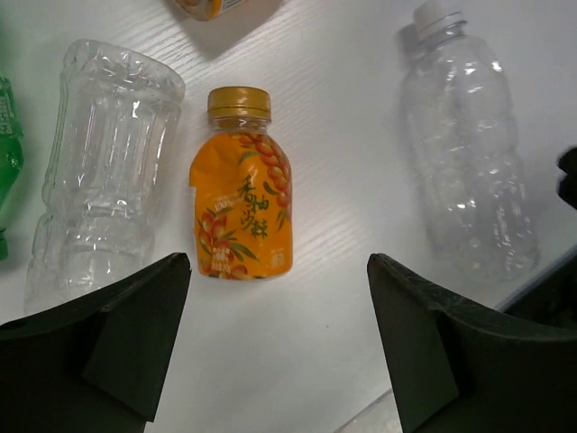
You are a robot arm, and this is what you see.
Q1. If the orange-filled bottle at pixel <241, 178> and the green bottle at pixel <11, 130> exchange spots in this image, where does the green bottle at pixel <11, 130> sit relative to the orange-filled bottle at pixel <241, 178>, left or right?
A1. right

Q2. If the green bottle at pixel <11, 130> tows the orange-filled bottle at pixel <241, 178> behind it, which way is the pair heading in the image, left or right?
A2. left

